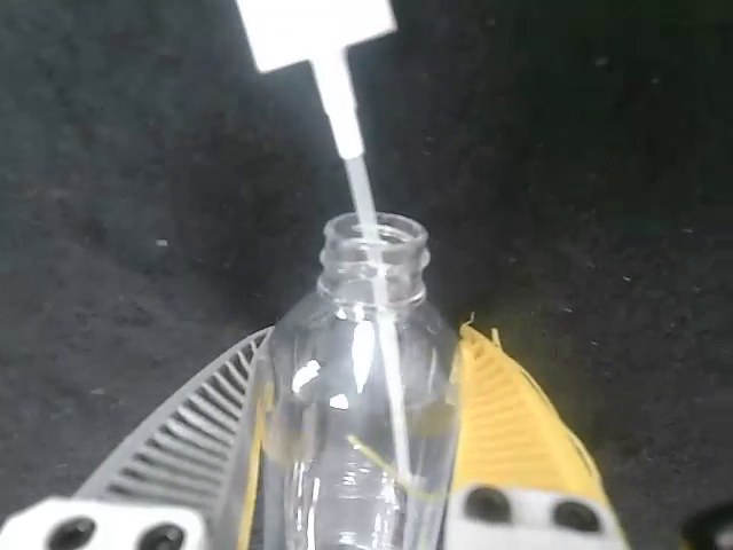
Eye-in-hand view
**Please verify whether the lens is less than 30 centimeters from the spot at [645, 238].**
Yes

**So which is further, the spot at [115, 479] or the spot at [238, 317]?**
The spot at [238, 317]

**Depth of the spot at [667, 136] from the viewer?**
11.0 centimeters

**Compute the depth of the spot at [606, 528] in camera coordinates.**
7.4 centimeters

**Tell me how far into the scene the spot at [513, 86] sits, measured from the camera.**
10.5 centimeters

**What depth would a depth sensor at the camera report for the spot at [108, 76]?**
10.0 centimeters

